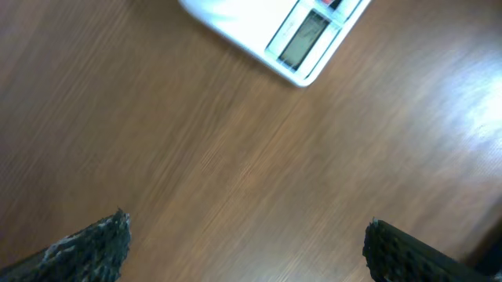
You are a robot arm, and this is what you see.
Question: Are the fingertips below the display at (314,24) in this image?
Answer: Yes

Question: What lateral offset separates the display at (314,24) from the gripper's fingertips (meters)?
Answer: Right by 0.067 meters

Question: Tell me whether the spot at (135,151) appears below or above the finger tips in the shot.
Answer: Above

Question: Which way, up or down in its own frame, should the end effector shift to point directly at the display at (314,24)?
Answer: Up

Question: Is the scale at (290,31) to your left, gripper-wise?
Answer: No

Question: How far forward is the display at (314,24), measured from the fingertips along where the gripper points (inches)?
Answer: 8.8 inches

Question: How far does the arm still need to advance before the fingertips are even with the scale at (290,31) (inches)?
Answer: 8.7 inches

